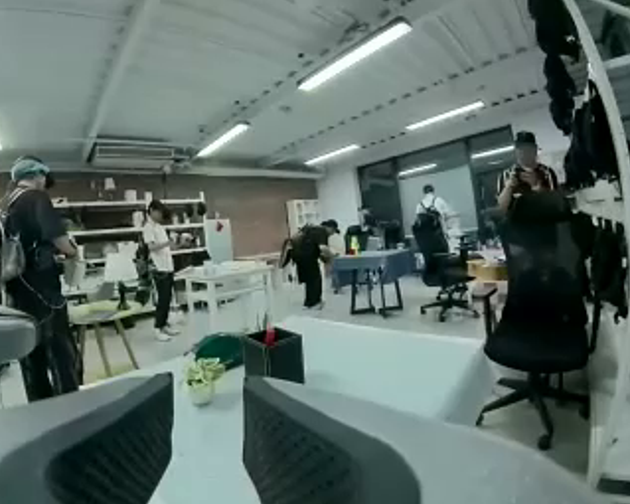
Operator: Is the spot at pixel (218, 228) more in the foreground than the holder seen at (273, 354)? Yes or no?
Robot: no
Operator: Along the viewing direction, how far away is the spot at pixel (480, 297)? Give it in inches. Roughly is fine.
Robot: roughly 62 in
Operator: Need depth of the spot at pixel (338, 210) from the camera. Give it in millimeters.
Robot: roughly 5197 mm
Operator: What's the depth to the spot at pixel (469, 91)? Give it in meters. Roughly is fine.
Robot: roughly 3.84 m
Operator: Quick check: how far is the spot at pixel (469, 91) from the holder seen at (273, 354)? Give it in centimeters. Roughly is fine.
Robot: roughly 459 cm
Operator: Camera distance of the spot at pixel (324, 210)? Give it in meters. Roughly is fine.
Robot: roughly 5.29 m
